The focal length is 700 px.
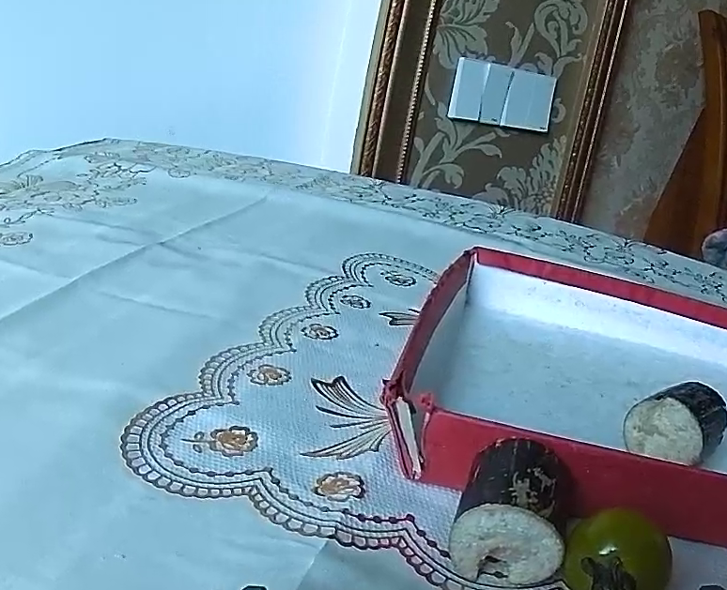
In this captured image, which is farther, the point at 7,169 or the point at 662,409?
the point at 7,169

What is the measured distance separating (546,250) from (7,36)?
689mm

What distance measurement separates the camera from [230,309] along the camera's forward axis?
0.35 m

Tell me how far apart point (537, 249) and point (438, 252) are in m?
0.10

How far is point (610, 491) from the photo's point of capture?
211mm

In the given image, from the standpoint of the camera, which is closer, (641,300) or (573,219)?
(641,300)

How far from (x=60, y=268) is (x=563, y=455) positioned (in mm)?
298

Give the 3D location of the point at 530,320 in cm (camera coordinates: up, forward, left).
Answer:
(-1.3, 38.5, -9.2)

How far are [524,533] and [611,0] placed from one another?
1.02m

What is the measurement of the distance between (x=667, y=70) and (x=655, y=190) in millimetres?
235

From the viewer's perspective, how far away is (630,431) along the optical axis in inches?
10.24

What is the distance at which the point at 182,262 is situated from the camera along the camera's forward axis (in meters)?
0.41

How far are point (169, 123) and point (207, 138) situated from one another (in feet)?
0.18

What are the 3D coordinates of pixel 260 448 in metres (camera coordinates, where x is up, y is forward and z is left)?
(-0.053, 0.245, 0.037)

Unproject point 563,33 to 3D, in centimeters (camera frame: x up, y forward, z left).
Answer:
(40.4, 98.0, -28.0)

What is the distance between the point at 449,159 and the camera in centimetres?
98.7

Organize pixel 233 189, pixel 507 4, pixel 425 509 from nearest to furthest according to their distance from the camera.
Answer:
pixel 425 509
pixel 233 189
pixel 507 4

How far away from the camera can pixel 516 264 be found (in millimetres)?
383

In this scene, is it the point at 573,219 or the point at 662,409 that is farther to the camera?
the point at 573,219

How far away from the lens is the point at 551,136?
1.04m

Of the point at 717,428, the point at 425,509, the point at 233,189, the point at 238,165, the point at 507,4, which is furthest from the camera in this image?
the point at 507,4

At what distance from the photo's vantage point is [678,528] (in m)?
0.21

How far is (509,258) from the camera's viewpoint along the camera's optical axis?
383 mm
